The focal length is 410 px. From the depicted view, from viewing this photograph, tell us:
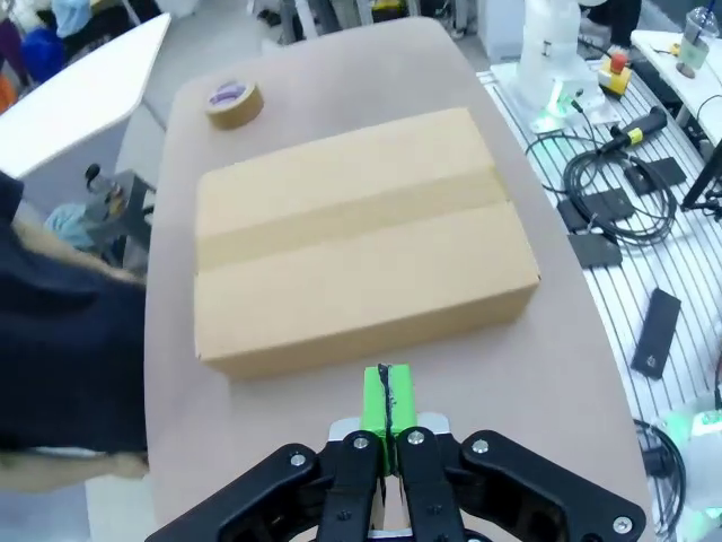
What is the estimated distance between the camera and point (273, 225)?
43.8 cm

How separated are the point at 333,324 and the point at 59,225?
1.78m

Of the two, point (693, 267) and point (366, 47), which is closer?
point (693, 267)

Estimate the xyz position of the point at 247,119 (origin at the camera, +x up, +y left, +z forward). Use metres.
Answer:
(0.282, 0.200, 0.681)

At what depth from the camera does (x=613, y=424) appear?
38.0cm

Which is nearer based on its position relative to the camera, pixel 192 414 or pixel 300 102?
pixel 192 414

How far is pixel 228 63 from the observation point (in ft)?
7.73

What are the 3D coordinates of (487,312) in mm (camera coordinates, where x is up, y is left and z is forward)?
(-38, -134, 408)

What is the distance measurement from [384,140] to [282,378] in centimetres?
30.8

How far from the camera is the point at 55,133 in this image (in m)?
0.90

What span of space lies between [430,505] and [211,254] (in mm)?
407

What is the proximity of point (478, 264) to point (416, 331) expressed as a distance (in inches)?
3.75

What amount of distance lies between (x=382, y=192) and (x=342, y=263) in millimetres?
93

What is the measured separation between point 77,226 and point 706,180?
205.0 centimetres

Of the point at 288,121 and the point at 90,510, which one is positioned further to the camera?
the point at 90,510

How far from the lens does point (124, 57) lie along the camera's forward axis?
101.7cm

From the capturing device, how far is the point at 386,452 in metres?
0.11

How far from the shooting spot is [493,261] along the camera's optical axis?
1.242ft

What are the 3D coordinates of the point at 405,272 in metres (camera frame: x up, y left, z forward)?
(0.003, -0.045, 0.388)

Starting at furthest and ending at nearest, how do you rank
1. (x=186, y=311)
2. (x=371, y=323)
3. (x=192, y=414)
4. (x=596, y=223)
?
(x=596, y=223), (x=186, y=311), (x=192, y=414), (x=371, y=323)

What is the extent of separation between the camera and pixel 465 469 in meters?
0.10

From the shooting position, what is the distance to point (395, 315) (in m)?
0.37

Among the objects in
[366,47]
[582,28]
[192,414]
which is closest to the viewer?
[192,414]
